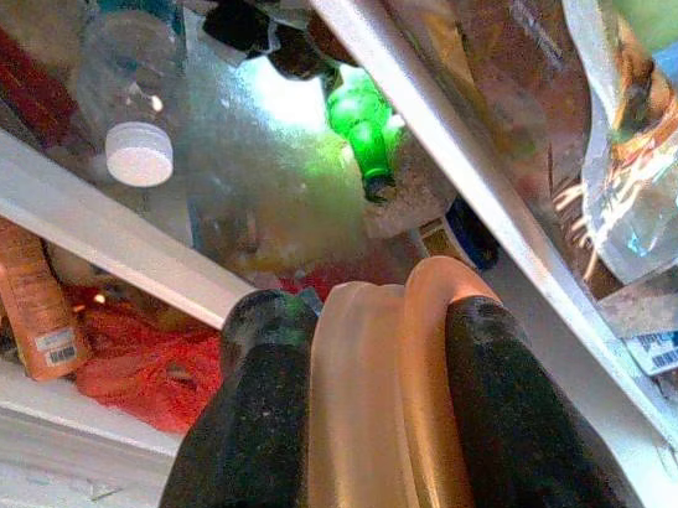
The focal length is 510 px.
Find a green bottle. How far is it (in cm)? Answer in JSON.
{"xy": [357, 110], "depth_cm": 49.4}
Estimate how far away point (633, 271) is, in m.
0.180
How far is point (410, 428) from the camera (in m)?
0.070
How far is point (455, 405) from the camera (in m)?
0.073
